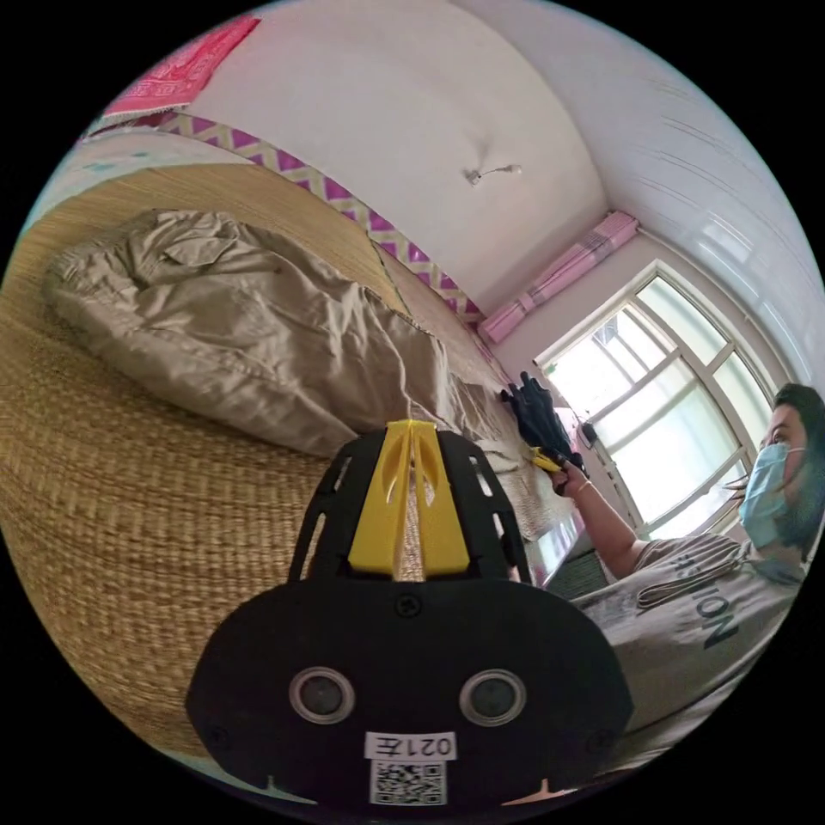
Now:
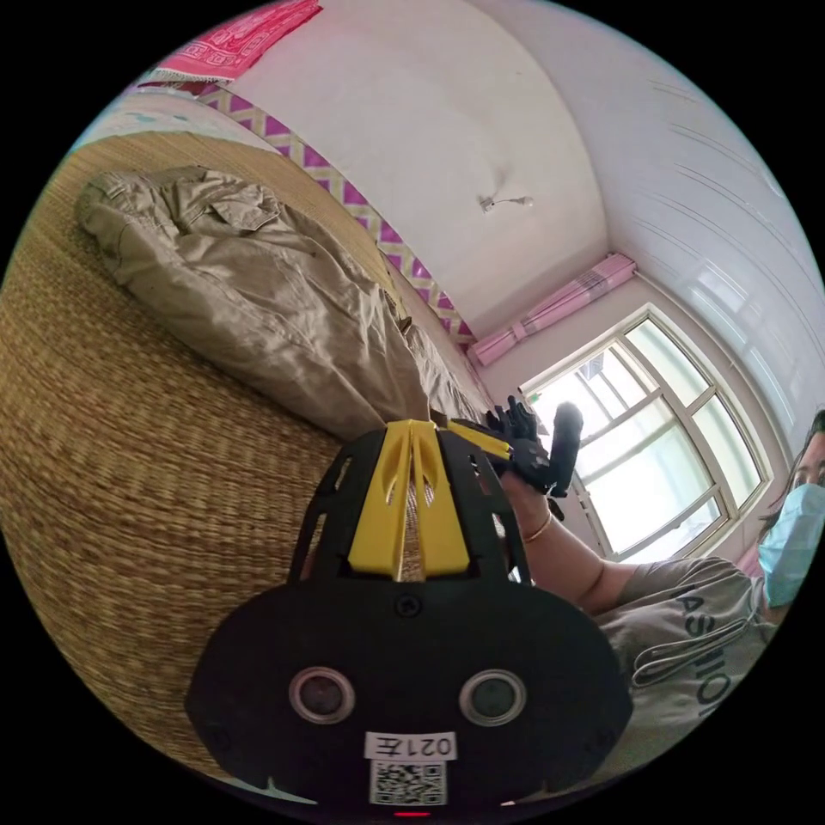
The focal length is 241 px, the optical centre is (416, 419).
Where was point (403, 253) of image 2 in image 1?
[397, 239]
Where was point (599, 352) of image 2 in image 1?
[612, 315]
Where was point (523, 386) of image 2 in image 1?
[538, 358]
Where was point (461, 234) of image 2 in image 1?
[453, 211]
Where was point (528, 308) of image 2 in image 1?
[534, 278]
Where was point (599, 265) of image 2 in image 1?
[600, 226]
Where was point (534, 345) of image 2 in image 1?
[545, 314]
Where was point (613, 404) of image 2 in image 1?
[633, 367]
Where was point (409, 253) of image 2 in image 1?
[403, 239]
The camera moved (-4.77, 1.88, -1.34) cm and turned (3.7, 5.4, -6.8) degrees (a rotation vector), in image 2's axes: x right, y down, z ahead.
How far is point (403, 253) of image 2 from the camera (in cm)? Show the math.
In image 1: (397, 239)
Lens distortion: too large to triangulate
Depth ≈ 186.5 cm
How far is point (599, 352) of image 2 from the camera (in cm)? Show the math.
In image 1: (612, 315)
Lens distortion: too large to triangulate
Depth ≈ 207.9 cm
